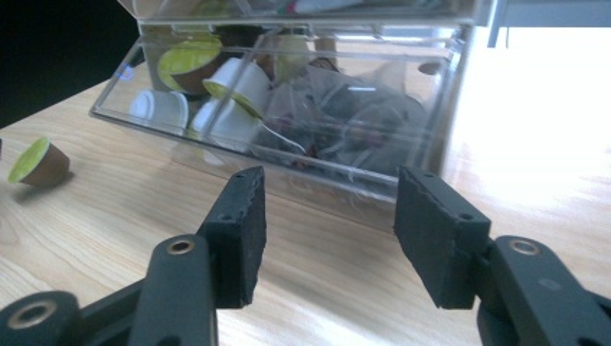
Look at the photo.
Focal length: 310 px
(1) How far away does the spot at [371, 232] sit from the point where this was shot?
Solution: 218mm
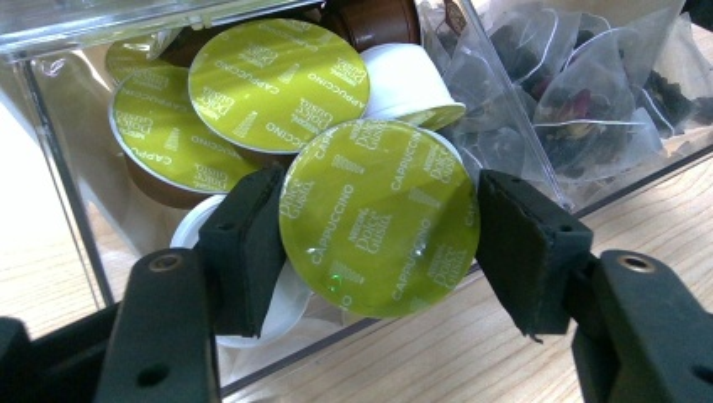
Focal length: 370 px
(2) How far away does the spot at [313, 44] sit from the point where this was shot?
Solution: 115mm
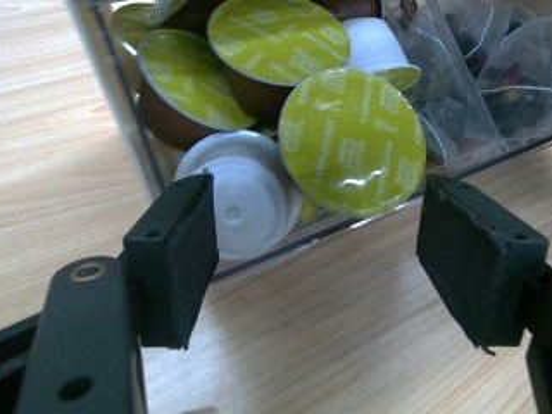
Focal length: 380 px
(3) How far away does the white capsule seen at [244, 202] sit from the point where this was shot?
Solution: 122mm
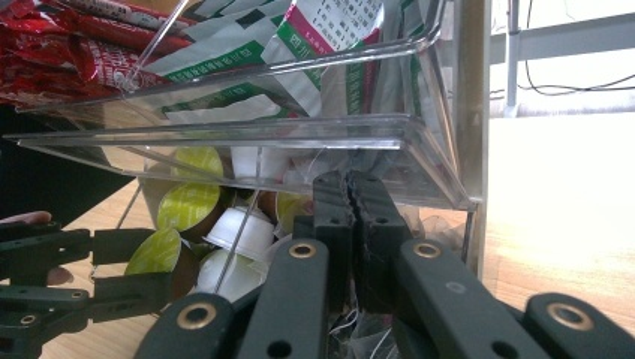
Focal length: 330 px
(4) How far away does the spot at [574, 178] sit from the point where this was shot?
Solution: 302mm
